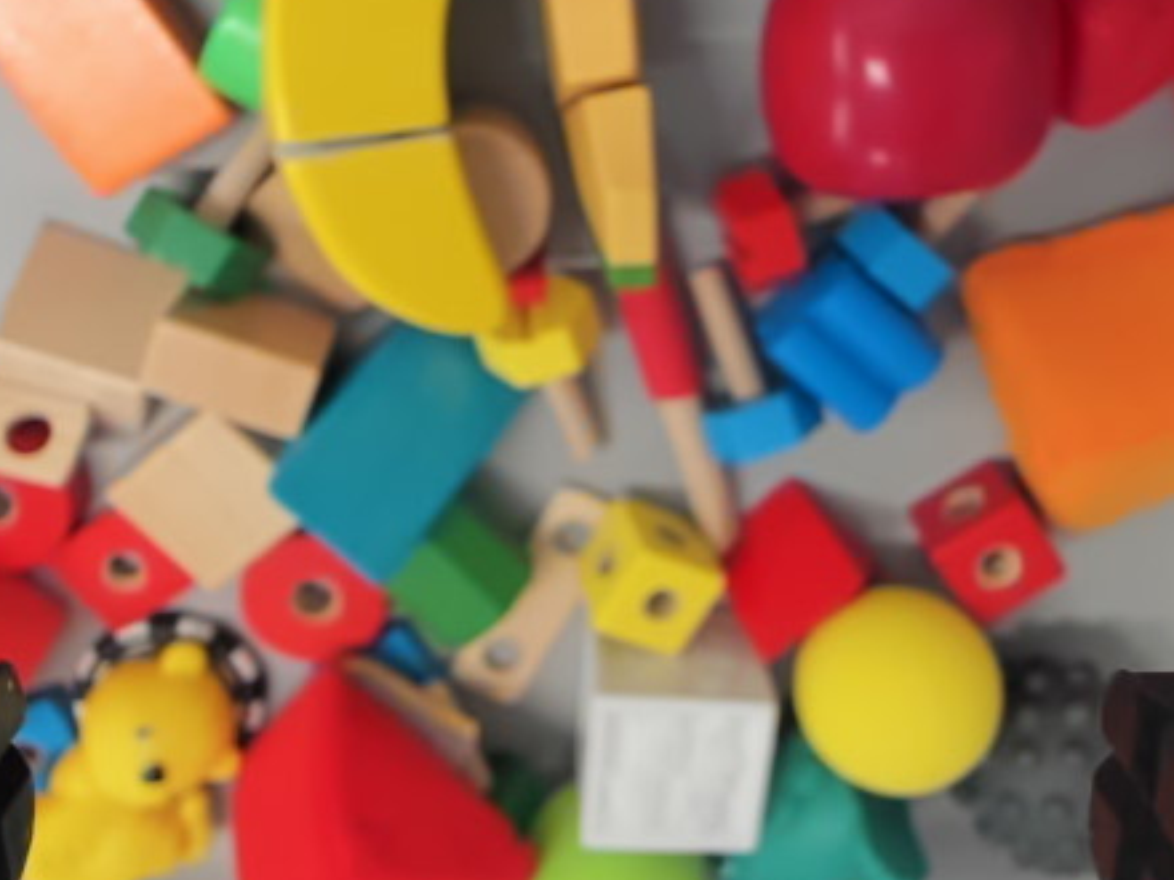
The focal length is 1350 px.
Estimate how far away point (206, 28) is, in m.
0.37
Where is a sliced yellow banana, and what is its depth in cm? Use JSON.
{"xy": [385, 25], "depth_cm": 31.2}
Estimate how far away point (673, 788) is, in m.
0.41
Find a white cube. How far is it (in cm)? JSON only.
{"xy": [676, 745], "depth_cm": 40.8}
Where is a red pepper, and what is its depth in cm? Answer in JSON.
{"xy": [924, 46], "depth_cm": 31.9}
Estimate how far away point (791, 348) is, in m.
0.38
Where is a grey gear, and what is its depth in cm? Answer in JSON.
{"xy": [1044, 732], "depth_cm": 41.9}
